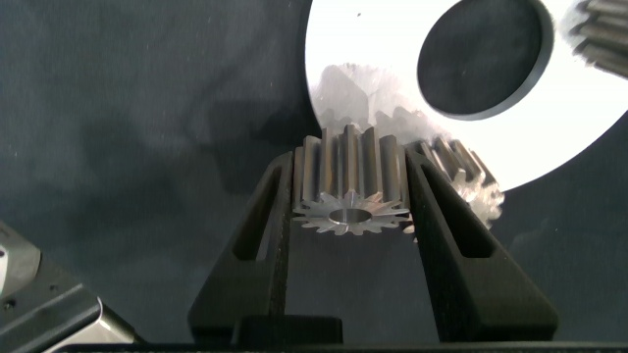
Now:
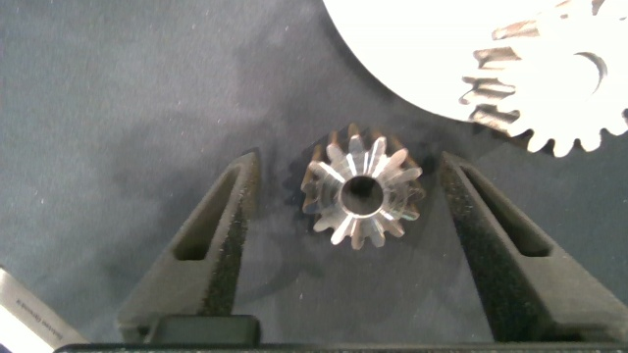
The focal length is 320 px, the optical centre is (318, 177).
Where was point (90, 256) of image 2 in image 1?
[61, 204]
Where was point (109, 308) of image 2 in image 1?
[73, 242]
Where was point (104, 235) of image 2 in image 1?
[76, 192]
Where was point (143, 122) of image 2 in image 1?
[127, 118]
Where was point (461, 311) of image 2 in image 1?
[349, 289]
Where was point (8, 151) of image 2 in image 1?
out of view
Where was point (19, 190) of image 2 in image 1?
out of view
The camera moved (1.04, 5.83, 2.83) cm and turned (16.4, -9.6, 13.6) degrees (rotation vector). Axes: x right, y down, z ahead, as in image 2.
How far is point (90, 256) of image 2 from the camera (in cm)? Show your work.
Same point in image 1: (61, 204)
Lens distortion: small
Without the rotation = (61, 204) rotated by (-16.4, 9.6, -13.6) degrees = (144, 346)
Shift in y = 346 − 256 = 90 px
Pixels from centre = 346 − 177 = 169 px
Depth = (focal length × move down − pixels from centre × move ahead) ÷ shift = (320 × 5.83 − 169 × 2.83) ÷ 90 = (1865.6 − 478.27) ÷ 90 = 1387.33 ÷ 90 = 15.4 cm
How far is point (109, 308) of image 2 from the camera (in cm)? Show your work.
Same point in image 1: (73, 242)
Lens distortion: small
Without the rotation = (73, 242) rotated by (-16.4, 9.6, -13.6) degrees = (157, 386)
Shift in y = 386 − 308 = 78 px
Pixels from centre = 386 − 177 = 209 px
Depth = (focal length × move down − pixels from centre × move ahead) ÷ shift = (320 × 5.83 − 209 × 2.83) ÷ 78 = (1865.6 − 591.47) ÷ 78 = 1274.13 ÷ 78 = 16.3 cm
